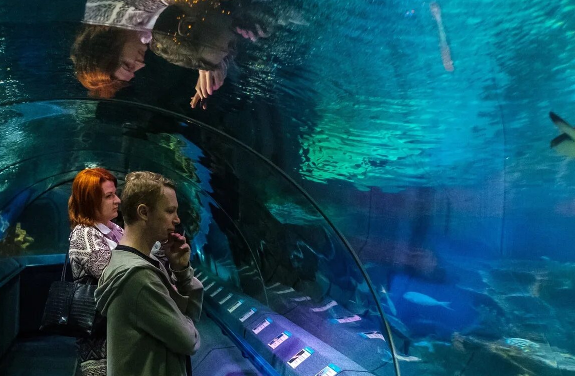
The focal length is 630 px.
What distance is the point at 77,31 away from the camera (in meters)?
4.46

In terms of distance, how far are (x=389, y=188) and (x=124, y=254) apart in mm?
2010

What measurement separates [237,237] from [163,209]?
6.27 metres

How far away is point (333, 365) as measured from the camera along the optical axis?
4.09 meters

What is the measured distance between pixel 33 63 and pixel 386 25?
3183 mm

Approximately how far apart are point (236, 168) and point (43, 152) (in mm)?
3859

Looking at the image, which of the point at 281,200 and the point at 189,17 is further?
the point at 281,200

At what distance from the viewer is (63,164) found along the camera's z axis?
10952mm

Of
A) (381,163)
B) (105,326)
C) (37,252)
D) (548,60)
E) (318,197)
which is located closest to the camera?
(548,60)

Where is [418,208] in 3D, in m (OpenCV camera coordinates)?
(0.81, 0.13, 3.88)

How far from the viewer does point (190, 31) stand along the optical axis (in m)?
3.96

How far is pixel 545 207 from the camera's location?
9.93ft

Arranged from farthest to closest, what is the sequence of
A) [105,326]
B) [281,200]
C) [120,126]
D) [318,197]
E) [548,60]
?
[120,126] → [281,200] → [318,197] → [105,326] → [548,60]

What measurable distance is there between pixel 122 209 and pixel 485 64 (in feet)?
5.72

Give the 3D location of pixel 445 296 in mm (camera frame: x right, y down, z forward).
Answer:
(978, 670, 3865)

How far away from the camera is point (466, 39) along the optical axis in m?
2.83

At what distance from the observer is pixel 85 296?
364 centimetres

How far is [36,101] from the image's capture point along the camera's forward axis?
6.50m

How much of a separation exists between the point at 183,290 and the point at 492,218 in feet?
5.38

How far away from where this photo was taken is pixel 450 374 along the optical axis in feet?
12.8

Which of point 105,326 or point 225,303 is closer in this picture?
point 105,326

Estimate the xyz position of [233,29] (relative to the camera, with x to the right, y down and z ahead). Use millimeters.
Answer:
(-308, -932, 3770)

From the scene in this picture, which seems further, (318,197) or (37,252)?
(37,252)
